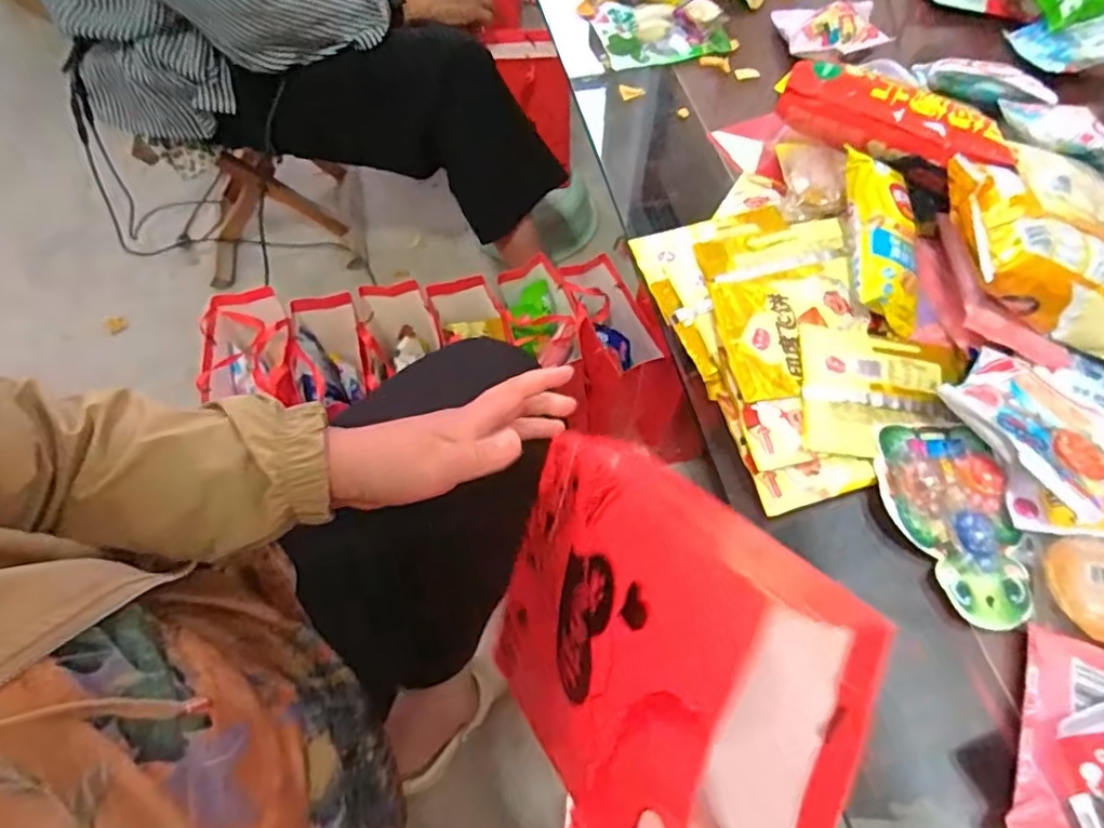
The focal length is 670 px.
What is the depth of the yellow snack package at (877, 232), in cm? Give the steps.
Endpoints: (877, 159), (889, 331)
Actual size ≈ 14.3 cm
Apparent size = sqrt((889 - 877)^2 + (331 - 159)^2) = 172 px
Depth = focal length * actual size / apparent size = 670 * 14.3 / 172 = 55.7 cm
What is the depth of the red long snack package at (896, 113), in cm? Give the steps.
Endpoints: (778, 91), (1011, 150)
Actual size ≈ 22.0 cm
Apparent size = sqrt((1011 - 778)^2 + (150 - 91)^2) = 240 px
Depth = focal length * actual size / apparent size = 670 * 22.0 / 240 = 61.4 cm
